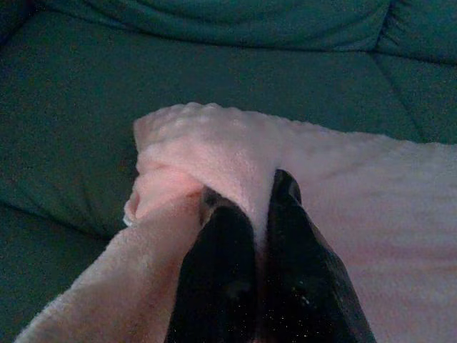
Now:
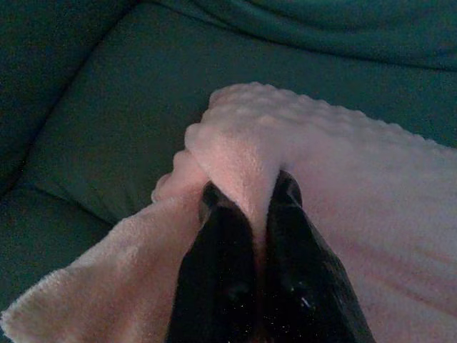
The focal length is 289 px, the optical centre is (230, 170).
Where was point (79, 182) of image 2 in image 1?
out of view
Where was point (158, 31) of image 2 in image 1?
[58, 42]
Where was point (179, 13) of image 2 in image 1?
[76, 25]
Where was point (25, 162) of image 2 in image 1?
out of view
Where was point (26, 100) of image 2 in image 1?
out of view
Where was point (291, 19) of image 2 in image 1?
[177, 21]
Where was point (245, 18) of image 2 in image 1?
[137, 24]
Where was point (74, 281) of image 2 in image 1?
on the gripper
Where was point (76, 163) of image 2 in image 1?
out of view
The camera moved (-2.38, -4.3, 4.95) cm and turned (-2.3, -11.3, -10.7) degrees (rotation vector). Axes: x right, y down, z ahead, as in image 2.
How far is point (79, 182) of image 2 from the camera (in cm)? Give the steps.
Same point in image 1: out of view, so can't triangulate
Depth ~ 24.1 cm
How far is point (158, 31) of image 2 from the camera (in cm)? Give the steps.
Same point in image 1: (58, 42)
Lens distortion: small
Corrected for the turn = (58, 42) rotated by (2.3, 11.3, 10.7) degrees = (150, 16)
Disparity in y = 16 - 31 = -15 px
Pixels from centre = 16 - 170 = -154 px
Depth = (focal length * move down - pixels from centre * move ahead) / disparity = (289 * (-4.3) - (-154) * 4.95) / (-15) = (-1242.7 - (-762.3)) / (-15) = -480.4 / (-15) = 32.0 cm
